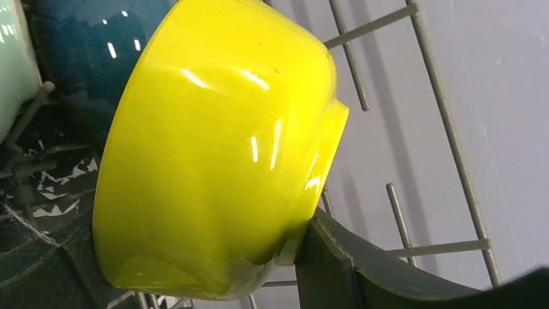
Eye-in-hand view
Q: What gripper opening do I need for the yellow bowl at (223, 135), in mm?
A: 60
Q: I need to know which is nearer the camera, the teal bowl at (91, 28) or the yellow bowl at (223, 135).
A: yellow bowl
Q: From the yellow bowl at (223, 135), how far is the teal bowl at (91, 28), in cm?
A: 14
